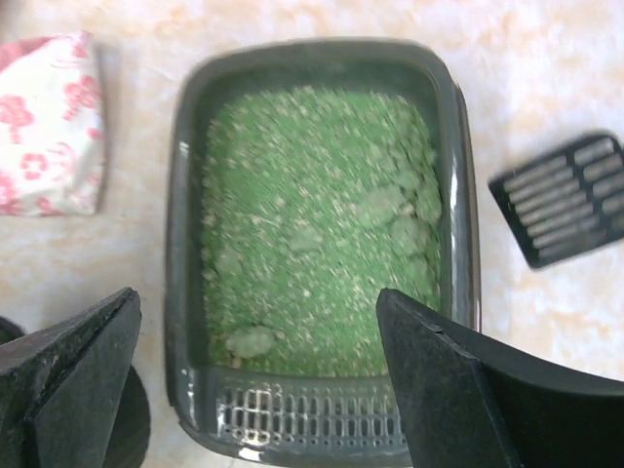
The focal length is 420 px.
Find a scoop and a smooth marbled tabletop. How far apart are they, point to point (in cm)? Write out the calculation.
Scoop: pixel (575, 200), depth: about 36.1 cm
Smooth marbled tabletop: pixel (540, 58), depth: about 41.0 cm
Difference in the image plane: about 14.3 cm
Depth difference = 41.0 - 36.1 = 4.9 cm
Distance = sqrt(difference in the image plane^2 + depth difference^2) = sqrt(14.3^2 + 4.9^2) = 15.1 cm
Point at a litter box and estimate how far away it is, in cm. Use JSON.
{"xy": [184, 244], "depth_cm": 35.3}
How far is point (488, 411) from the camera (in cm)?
7.6
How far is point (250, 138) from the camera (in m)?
0.424
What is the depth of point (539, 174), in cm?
37.4
